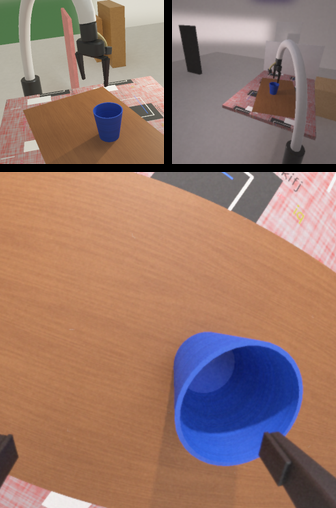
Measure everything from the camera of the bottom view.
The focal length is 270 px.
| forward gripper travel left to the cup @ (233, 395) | 0.131 m |
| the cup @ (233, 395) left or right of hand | Right |
